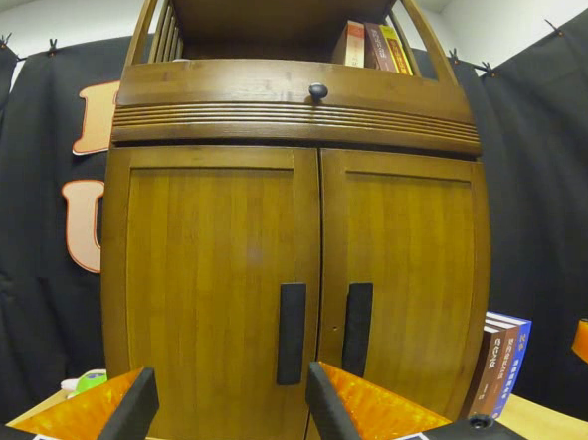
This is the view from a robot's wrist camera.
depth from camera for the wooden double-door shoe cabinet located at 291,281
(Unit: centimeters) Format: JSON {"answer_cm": 40.2}
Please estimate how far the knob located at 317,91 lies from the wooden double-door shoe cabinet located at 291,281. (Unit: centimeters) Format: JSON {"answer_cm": 29.2}
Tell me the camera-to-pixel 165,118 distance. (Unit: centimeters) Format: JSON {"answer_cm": 39.2}
